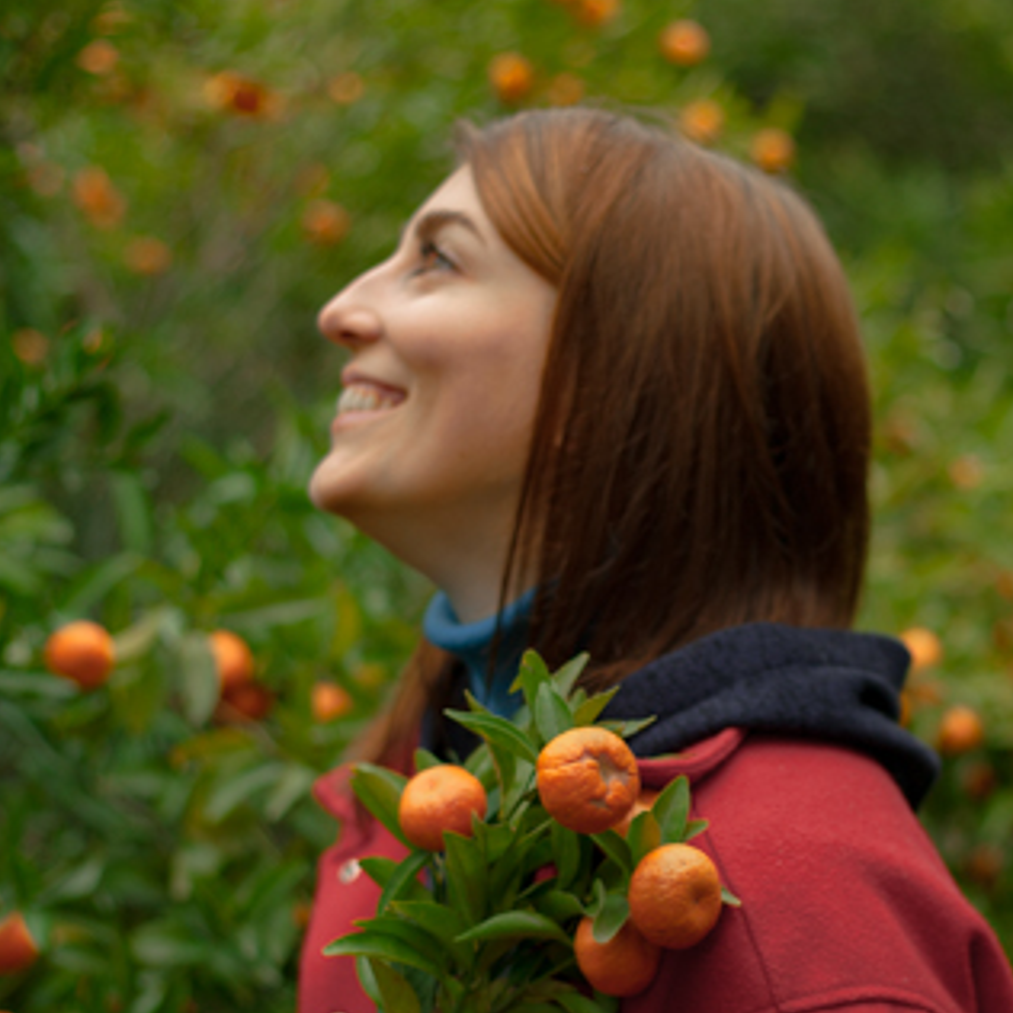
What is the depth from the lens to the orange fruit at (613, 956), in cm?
95.4
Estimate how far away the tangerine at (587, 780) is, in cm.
92.4
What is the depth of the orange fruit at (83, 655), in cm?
160.8
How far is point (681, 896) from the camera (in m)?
0.91
